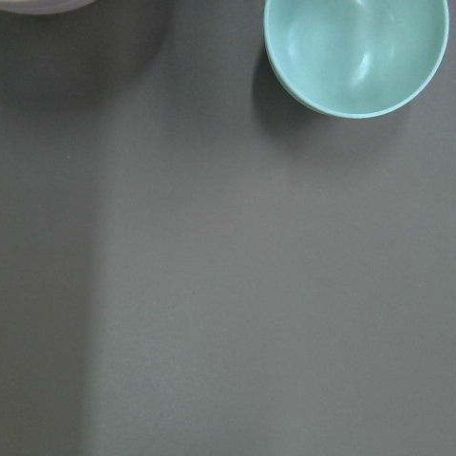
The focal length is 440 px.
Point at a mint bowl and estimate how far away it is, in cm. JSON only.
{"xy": [356, 54], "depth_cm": 36.3}
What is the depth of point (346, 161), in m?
0.376
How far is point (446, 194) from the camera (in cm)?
38.3
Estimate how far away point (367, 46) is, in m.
0.361
